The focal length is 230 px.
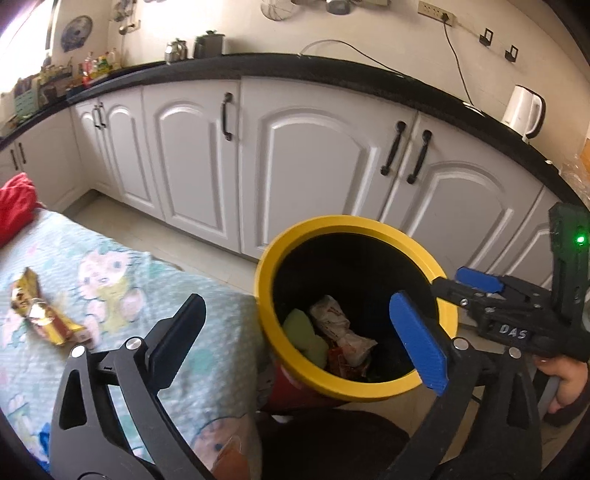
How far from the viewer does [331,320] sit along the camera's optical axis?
40.3 cm

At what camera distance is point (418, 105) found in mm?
339

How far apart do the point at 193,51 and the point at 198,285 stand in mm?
1069

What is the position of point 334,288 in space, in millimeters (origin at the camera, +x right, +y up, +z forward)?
(78, -105, 433)

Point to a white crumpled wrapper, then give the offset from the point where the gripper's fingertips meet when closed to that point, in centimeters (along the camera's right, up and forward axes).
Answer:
(339, 325), offset (8.6, -13.6, 27.1)

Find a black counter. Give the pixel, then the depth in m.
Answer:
(332, 70), 0.348 m

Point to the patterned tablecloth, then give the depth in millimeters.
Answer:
(148, 295), 165 millimeters

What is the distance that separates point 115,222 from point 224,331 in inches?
47.98

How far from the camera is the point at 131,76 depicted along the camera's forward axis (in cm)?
44.3

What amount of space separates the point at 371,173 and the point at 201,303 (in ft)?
1.529

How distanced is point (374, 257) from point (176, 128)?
64.0 centimetres

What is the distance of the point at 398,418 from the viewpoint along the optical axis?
501mm

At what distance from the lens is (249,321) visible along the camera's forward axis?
17.8 centimetres

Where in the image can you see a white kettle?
(524,111)

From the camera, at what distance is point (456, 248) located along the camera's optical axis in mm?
500

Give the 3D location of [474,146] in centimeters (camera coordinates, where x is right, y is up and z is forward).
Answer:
(37.9, 18.7, 33.9)

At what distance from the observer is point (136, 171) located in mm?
756

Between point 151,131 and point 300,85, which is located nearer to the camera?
point 300,85

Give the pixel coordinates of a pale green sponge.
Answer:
(304, 334)

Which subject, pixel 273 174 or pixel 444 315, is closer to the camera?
pixel 444 315

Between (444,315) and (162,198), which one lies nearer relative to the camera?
(444,315)

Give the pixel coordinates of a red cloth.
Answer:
(15, 207)

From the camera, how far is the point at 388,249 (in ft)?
1.163
